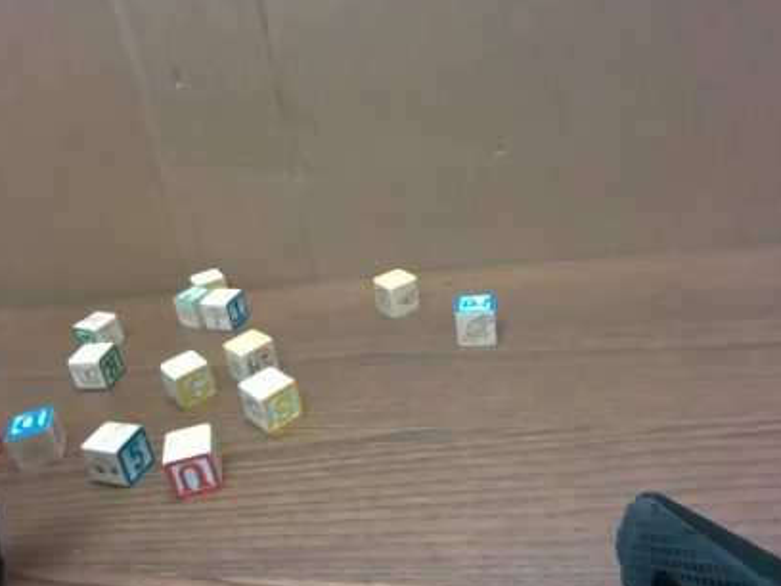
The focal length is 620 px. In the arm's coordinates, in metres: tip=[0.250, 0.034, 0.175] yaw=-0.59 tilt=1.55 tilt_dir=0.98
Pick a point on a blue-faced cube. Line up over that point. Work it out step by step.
Blue-faced cube: at (475, 305)
Where the gripper would land: below the image
Gap right in the image ≈ 0.088 m
Gap up in the image ≈ 0.359 m
Image right, in the arm's axes = (cos(yaw), sin(yaw)) = (cos(-0.59), sin(-0.59)) = (0.831, -0.556)
Image up, in the arm's axes = (-sin(yaw), cos(yaw)) = (0.556, 0.831)
Move = gap right * image right + gap up * image up = 0.088 * (0.831, -0.556) + 0.359 * (0.556, 0.831) = (0.273, 0.249) m
Goal = tip + move = (0.250, 0.034) + (0.273, 0.249) = (0.523, 0.283) m
Distance to move = sqrt(0.273^2 + 0.249^2) = 0.369 m
Lined up before moving (within 0.02 m)? 0.369 >= 0.02, so no
